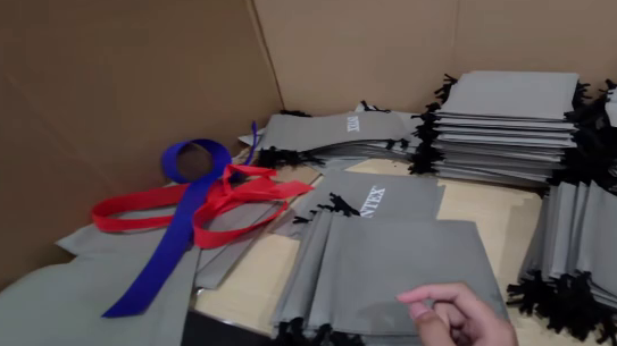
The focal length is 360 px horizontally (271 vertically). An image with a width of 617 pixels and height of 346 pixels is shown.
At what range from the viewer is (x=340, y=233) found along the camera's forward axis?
413mm

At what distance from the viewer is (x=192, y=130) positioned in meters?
0.581

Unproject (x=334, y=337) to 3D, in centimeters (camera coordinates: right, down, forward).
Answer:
(2.6, 18.6, 31.8)

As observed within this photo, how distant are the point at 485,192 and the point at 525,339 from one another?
0.259m

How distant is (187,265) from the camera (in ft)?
1.461

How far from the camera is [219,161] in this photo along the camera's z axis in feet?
1.923

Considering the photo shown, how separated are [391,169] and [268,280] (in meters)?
0.282

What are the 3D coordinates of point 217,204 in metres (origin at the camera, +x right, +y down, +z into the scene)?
(-0.109, 0.053, 0.521)

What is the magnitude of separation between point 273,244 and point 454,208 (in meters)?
0.243

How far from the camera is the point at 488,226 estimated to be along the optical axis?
421 millimetres

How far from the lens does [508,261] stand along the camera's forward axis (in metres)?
0.365

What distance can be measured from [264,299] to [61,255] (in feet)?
0.813

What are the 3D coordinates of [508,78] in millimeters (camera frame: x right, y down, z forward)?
(316, -204, 502)

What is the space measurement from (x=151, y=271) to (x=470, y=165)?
1.379 feet

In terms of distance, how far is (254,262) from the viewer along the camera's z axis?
17.60 inches

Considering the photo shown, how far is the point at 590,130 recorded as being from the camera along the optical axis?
357 mm

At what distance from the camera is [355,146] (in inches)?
23.37

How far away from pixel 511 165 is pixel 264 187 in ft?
1.181
